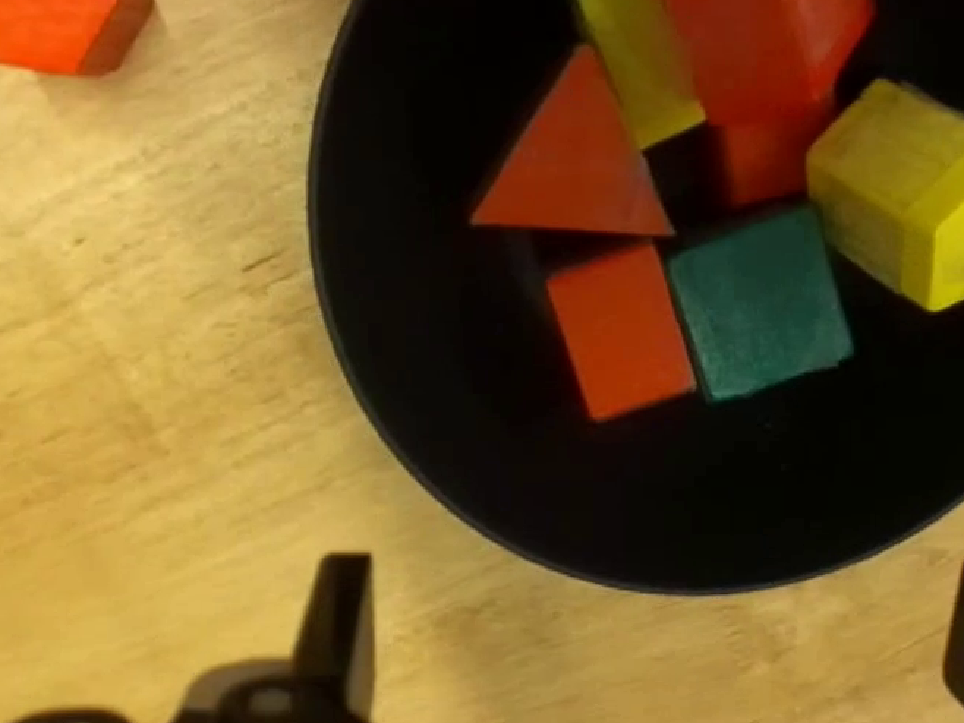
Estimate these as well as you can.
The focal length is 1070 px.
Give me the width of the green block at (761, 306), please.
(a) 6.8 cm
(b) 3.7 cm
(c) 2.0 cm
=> b
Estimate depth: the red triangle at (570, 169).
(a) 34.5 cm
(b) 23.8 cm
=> b
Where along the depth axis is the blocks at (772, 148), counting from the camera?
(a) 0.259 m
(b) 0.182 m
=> a
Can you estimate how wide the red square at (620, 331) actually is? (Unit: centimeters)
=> 2.7 cm
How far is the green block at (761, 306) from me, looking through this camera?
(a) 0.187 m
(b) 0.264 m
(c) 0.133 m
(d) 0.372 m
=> b
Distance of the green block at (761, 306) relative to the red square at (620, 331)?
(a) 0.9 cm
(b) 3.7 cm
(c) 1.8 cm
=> b
